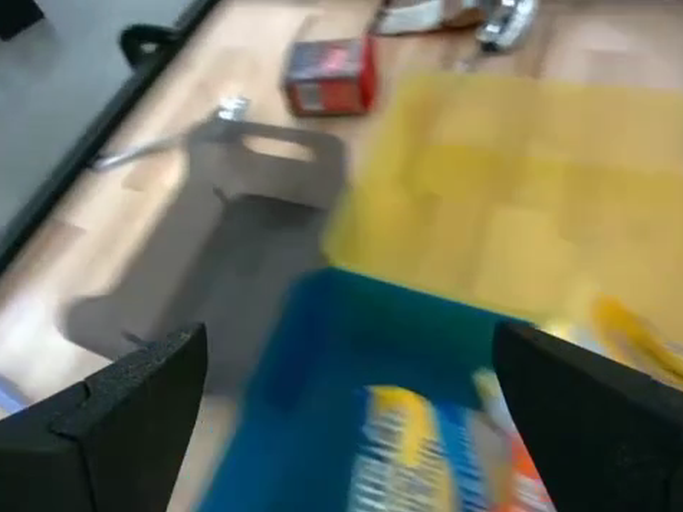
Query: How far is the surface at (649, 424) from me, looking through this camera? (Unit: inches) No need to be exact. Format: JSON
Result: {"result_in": 3}
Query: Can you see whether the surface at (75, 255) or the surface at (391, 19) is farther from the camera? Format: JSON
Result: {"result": "surface at (391, 19)"}
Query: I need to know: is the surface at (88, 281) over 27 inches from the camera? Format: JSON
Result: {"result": false}
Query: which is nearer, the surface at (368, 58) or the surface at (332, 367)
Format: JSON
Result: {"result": "surface at (332, 367)"}
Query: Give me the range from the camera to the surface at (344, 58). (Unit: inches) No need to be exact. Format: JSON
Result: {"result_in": 17}
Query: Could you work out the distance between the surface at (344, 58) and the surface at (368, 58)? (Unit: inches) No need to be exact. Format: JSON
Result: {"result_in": 1}
